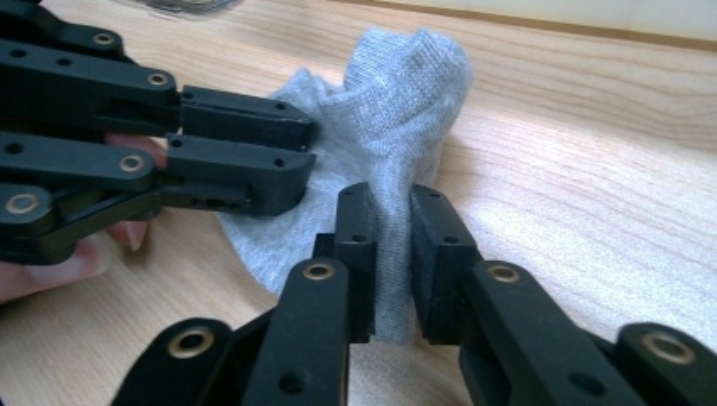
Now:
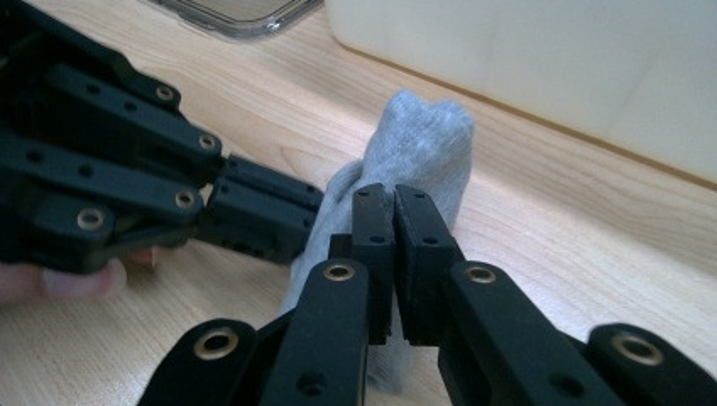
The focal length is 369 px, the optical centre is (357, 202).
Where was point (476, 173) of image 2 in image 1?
[468, 104]
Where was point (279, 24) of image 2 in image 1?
out of view
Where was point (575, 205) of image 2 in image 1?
[597, 118]
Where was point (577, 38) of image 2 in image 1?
out of view
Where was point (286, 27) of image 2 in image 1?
out of view
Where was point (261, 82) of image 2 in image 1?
[230, 54]
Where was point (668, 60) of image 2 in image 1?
out of view
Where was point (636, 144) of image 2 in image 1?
[674, 22]
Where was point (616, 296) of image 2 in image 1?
[659, 223]
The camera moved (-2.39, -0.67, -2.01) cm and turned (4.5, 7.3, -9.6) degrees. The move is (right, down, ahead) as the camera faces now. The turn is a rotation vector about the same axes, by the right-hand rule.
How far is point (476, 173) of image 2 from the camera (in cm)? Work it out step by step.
Same point in image 1: (468, 104)
Lens distortion: small
Without the rotation = (468, 104) rotated by (-4.5, -7.3, 9.6) degrees = (429, 152)
Shift in x = 429 - 476 = -47 px
Pixels from centre = 429 - 357 = 72 px
Depth = (focal length * move right - pixels from centre * move ahead) / shift = (369 * (-2.39) - 72 * (-2.01)) / (-47) = (-881.91 - (-144.72)) / (-47) = -737.19 / (-47) = 15.7 cm
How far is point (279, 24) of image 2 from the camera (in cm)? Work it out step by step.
Same point in image 1: out of view, so can't triangulate
Depth by eye ≈ 24.5 cm
